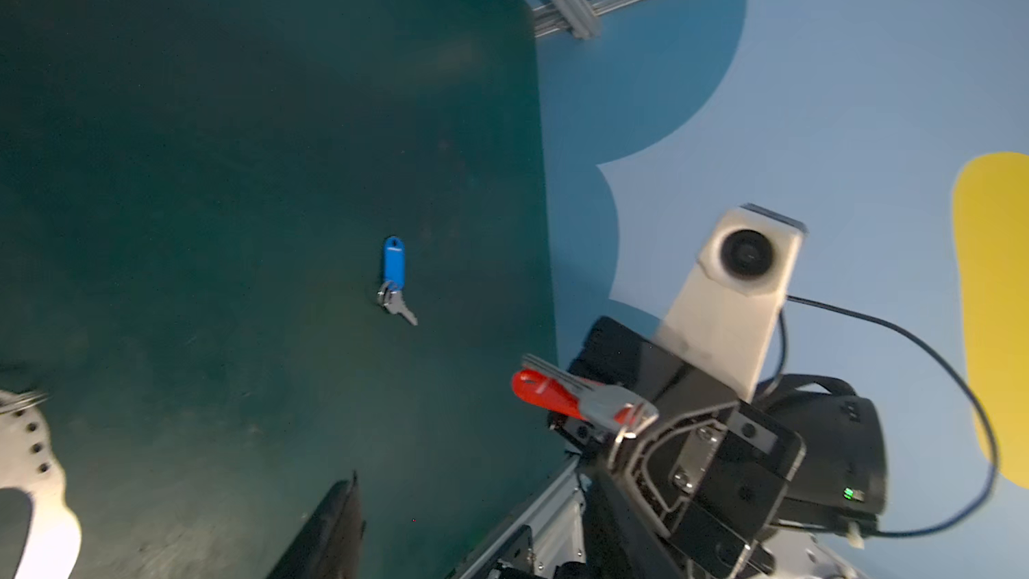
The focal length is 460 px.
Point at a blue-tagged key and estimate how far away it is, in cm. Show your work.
Location: (392, 249)
Edges: (385, 241), (398, 314)
Apparent size = √((398 - 385)² + (314 - 241)²) = 74 px
Real size ≈ 6.5 cm
Distance = focal length · real size / apparent size = 460 · 6.5 / 74 = 40.4 cm
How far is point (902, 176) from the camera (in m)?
0.569
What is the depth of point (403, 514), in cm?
42.1
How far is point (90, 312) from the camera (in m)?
0.239
